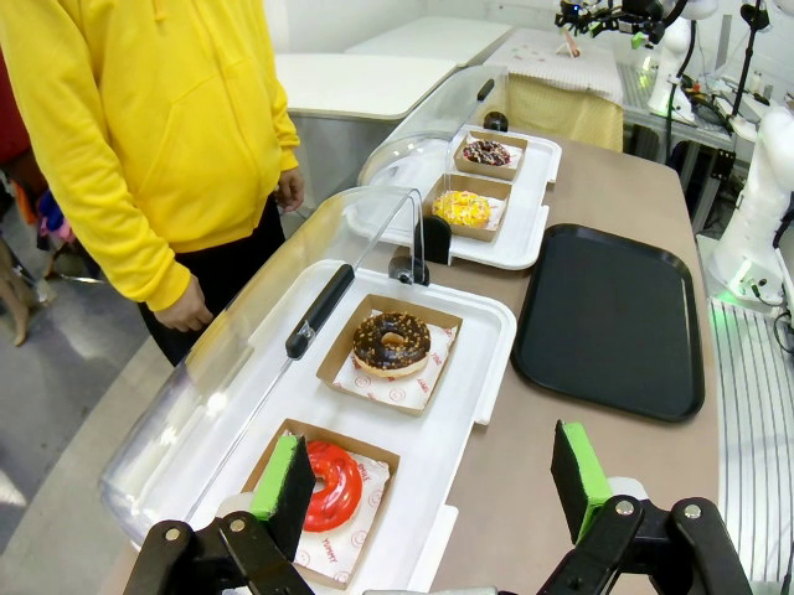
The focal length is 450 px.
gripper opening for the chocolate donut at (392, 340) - 89 mm
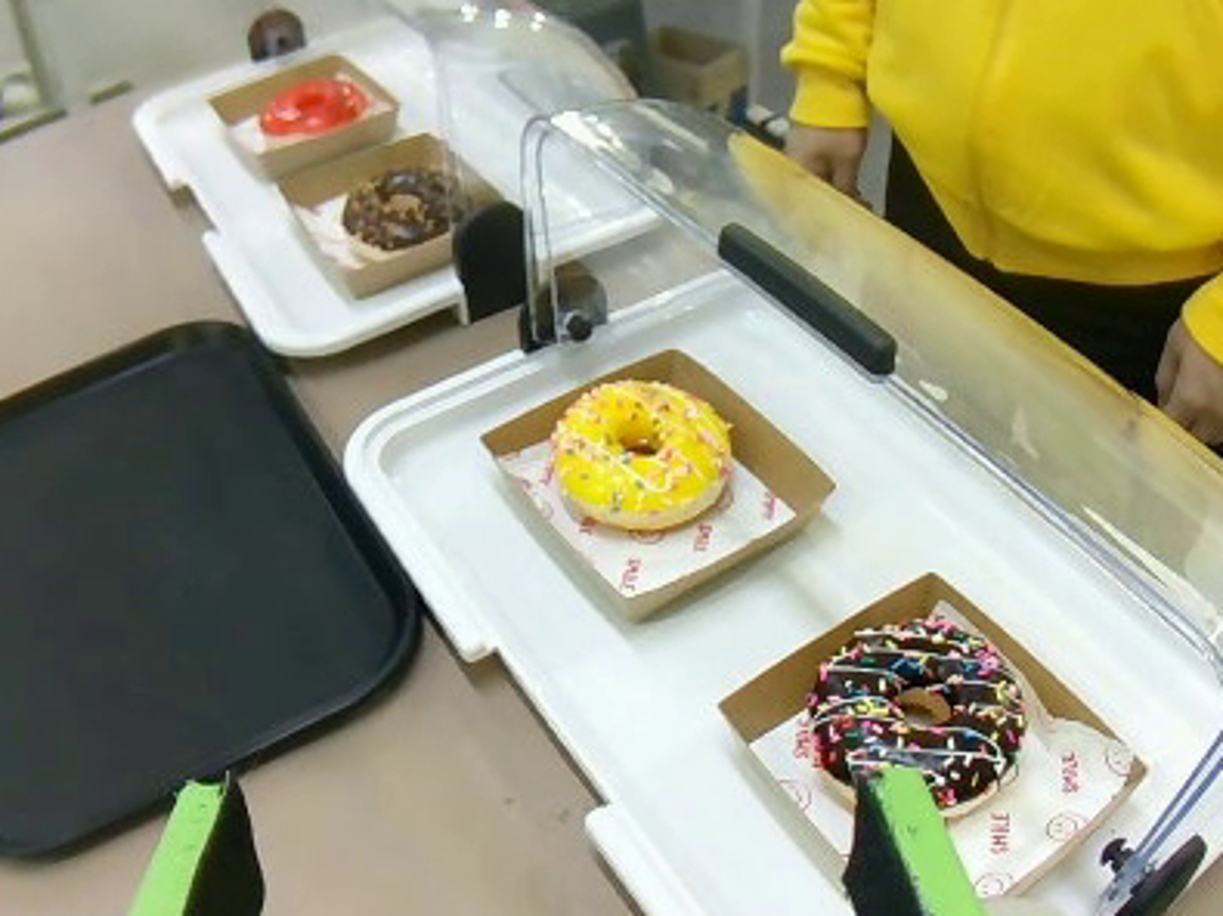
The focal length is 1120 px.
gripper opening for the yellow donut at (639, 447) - 88 mm
